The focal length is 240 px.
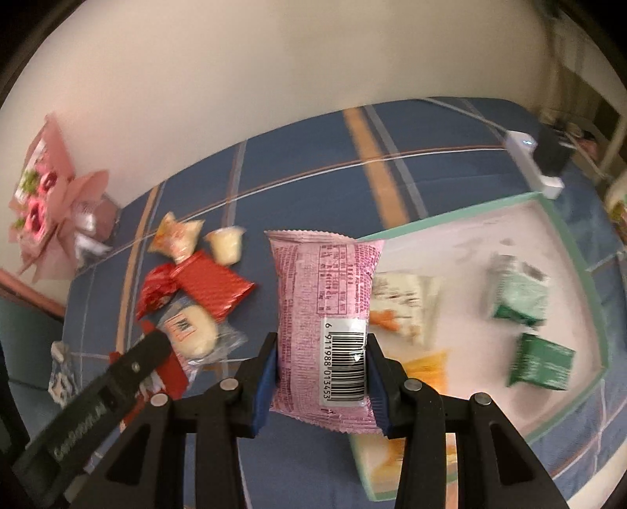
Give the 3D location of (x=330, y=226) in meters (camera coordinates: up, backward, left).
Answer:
(0.055, -0.269, -0.015)

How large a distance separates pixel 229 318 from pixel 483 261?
0.282 metres

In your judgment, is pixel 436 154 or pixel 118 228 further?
pixel 118 228

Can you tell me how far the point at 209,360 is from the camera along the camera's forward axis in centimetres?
22.0

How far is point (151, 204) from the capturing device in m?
0.407

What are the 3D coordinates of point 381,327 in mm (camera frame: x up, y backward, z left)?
(-44, -196, -55)

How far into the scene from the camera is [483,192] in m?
0.237

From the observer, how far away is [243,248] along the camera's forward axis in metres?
0.288

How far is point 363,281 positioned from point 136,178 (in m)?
0.572

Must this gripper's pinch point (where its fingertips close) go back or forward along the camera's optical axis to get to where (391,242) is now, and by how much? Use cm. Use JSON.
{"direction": "forward", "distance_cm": 9.8}

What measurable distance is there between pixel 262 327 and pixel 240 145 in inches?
13.57

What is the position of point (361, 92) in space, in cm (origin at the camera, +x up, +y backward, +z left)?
(32.4, -33.2, -7.8)

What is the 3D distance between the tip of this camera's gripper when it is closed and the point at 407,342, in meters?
0.110

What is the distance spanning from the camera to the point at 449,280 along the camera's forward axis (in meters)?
0.211

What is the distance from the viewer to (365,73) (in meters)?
0.297

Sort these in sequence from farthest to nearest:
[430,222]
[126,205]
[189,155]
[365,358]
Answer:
[126,205], [189,155], [430,222], [365,358]

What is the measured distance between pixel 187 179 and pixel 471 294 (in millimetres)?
498

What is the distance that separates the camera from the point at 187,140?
365 millimetres

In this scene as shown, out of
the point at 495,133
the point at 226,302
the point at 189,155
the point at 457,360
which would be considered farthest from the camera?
the point at 189,155

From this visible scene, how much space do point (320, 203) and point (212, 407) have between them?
0.261 metres

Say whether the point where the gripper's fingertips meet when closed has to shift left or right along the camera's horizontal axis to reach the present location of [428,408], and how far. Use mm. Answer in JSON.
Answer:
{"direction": "right", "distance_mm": 33}

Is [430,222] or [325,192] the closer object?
[430,222]

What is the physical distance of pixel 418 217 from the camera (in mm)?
247

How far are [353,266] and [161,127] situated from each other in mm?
472

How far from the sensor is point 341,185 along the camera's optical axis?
28.9cm

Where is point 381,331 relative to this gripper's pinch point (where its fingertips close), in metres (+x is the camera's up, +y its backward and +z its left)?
(-0.014, -0.080, -0.057)

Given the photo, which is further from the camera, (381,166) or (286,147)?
(286,147)
